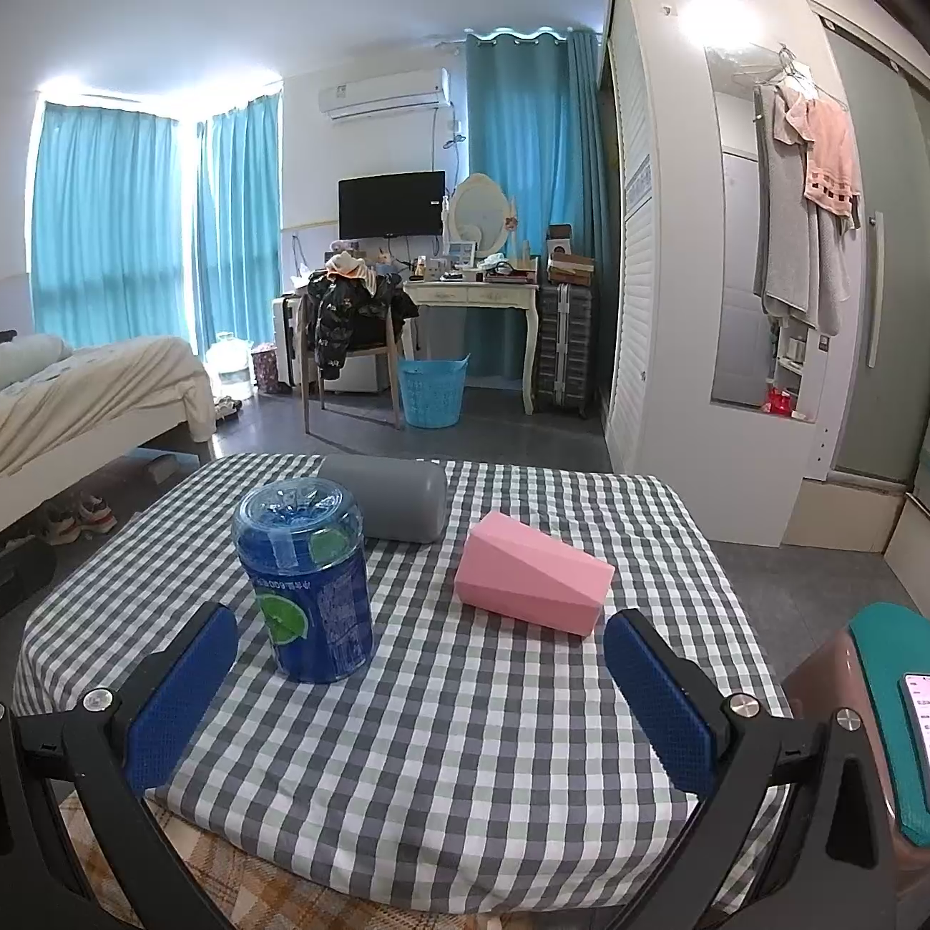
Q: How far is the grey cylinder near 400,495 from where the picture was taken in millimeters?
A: approx. 349 mm
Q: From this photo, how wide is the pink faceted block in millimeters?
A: approx. 57 mm
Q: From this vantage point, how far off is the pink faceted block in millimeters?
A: approx. 266 mm
